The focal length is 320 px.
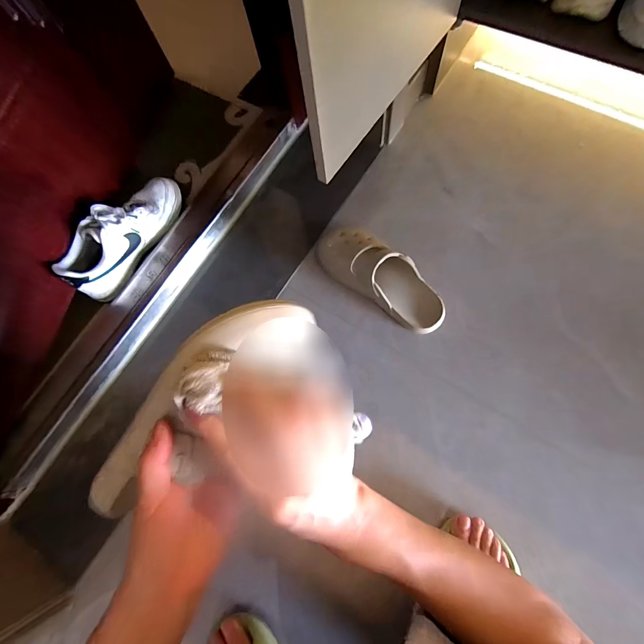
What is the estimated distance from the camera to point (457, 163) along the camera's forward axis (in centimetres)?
68.3

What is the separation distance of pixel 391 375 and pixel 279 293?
0.829 feet

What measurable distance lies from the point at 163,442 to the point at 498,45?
5.873 feet

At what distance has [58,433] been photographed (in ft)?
1.882

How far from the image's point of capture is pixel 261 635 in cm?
47.1

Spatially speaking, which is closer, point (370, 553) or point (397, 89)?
point (370, 553)

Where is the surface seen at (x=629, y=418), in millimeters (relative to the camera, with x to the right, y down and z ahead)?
(496, 156, 523)

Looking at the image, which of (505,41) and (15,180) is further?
(505,41)

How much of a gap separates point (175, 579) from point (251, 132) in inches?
30.10

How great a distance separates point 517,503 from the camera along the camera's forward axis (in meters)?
0.502

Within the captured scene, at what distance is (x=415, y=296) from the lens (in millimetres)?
575

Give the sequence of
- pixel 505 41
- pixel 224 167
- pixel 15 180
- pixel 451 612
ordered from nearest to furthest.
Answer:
1. pixel 451 612
2. pixel 15 180
3. pixel 224 167
4. pixel 505 41

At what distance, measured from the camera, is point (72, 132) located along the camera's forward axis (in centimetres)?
55.2

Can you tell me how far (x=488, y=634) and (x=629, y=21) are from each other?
0.793 m

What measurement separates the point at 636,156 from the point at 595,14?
291 millimetres

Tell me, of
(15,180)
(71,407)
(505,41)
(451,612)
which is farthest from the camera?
(505,41)

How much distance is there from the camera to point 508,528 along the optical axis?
1.600ft

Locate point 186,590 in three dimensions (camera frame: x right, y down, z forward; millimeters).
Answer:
(-99, 196, 237)

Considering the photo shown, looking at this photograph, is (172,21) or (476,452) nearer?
(476,452)

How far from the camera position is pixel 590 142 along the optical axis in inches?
25.81

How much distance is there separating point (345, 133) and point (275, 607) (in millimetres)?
733

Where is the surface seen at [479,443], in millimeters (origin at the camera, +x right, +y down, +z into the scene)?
(261, 201, 537)

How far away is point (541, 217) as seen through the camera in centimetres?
61.2
